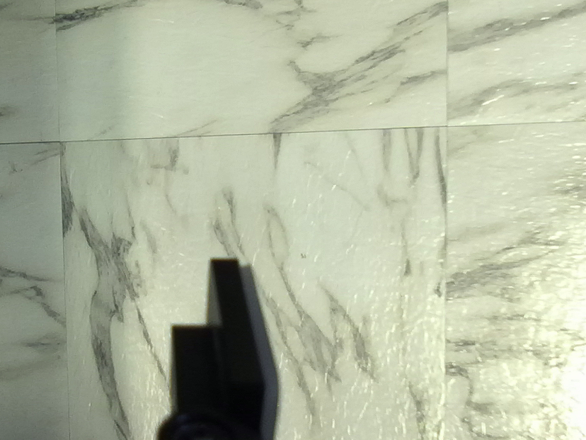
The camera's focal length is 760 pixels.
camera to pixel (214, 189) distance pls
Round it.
Around 63cm
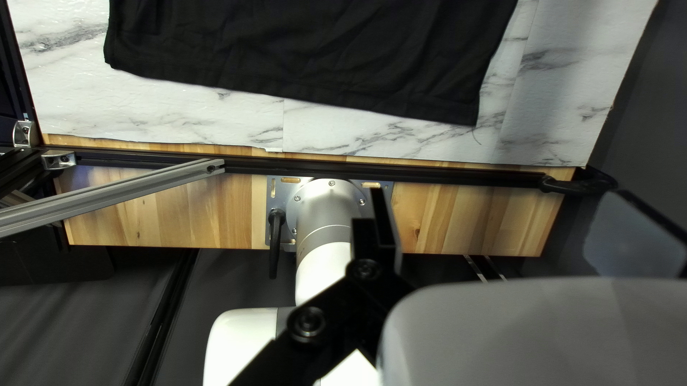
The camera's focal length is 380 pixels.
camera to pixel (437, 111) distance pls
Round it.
Around 51cm
